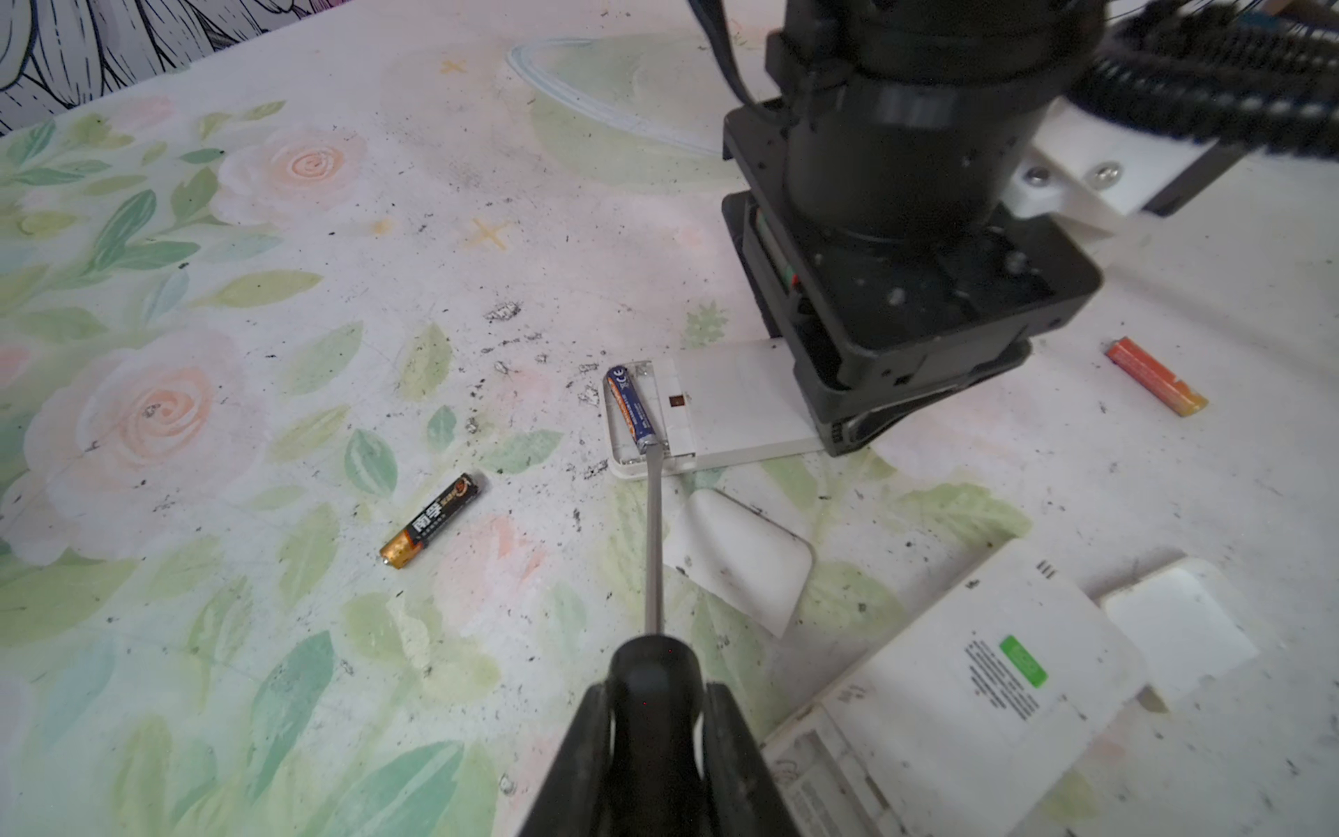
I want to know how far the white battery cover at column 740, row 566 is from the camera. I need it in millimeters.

177 mm

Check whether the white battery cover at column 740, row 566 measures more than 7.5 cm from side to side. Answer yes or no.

no

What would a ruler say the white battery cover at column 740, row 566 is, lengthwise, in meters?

0.054 m

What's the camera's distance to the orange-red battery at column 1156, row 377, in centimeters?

22.2 cm

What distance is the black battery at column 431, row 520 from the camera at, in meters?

0.187 m

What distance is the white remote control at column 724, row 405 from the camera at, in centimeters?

20.4 cm

